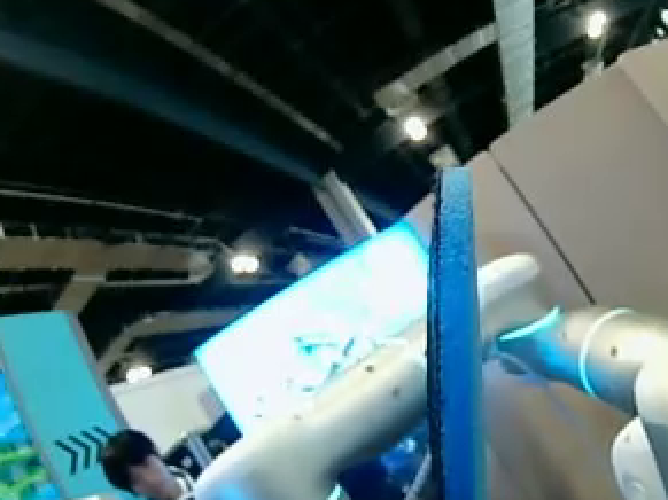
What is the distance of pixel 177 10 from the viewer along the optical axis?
3.762 m

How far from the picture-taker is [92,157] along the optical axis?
14.508ft

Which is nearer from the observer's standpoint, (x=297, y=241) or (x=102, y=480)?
(x=102, y=480)

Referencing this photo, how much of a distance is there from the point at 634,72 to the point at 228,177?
16.797 feet

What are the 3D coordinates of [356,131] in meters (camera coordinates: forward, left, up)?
(6.542, -0.243, 1.622)

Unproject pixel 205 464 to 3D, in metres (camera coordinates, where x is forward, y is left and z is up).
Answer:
(2.596, 0.819, -1.183)

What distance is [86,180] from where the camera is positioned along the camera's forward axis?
453.6 cm

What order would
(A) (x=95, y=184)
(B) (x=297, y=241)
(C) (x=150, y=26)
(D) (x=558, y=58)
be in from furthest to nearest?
(B) (x=297, y=241) > (D) (x=558, y=58) > (A) (x=95, y=184) > (C) (x=150, y=26)

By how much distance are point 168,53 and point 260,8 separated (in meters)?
0.918

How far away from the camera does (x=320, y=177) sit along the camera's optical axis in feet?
20.960

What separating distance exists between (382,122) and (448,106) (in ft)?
3.173

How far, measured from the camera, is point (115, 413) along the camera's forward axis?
249.6 cm

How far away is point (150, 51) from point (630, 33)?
537.6cm

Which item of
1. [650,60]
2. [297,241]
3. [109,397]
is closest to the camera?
[650,60]

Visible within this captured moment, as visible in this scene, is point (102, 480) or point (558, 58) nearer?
point (102, 480)

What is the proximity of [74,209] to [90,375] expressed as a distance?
2770 millimetres

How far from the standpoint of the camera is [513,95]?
591.3cm

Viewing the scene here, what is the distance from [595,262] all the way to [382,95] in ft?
15.976

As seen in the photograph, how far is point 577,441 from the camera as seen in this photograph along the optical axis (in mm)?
1750

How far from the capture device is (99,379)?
2548 mm

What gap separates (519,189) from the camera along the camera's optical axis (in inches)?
74.28

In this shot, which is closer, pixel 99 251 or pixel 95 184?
pixel 95 184

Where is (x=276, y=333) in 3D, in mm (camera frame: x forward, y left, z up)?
(1908, 233, -321)
